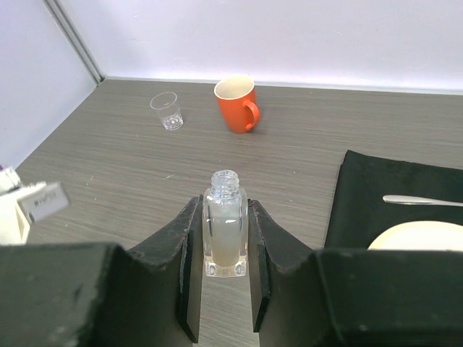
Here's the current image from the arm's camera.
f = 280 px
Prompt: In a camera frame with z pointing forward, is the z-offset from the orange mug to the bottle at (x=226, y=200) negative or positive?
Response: negative

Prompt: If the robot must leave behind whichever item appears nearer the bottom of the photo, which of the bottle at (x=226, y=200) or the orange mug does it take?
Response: the orange mug

